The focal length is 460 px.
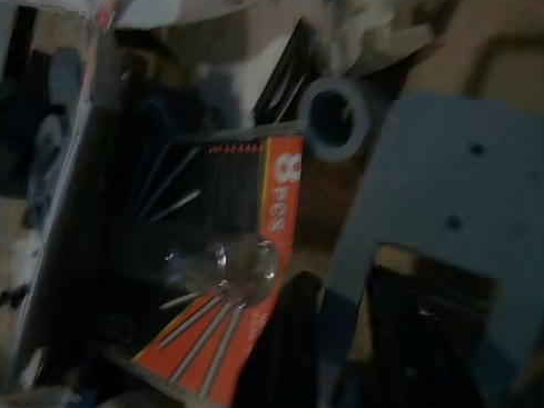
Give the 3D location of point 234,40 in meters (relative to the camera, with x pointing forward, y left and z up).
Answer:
(0.198, 0.016, 0.070)

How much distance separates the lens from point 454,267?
0.104 meters

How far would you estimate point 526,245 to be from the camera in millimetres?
96

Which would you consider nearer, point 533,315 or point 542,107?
point 533,315

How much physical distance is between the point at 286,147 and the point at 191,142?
5.4 cm

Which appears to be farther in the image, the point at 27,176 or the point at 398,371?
the point at 27,176

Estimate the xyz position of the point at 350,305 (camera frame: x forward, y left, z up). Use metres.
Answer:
(0.100, -0.018, -0.023)

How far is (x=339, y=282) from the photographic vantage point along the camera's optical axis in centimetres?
10.4

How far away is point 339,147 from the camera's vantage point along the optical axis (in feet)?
0.509

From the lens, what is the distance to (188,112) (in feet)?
0.700

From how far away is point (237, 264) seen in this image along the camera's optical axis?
0.165 meters

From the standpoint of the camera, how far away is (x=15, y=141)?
0.274 m

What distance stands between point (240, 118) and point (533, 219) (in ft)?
0.431

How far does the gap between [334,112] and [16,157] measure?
206 mm

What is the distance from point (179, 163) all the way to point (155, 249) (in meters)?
0.038

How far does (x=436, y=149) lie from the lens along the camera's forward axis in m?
0.103
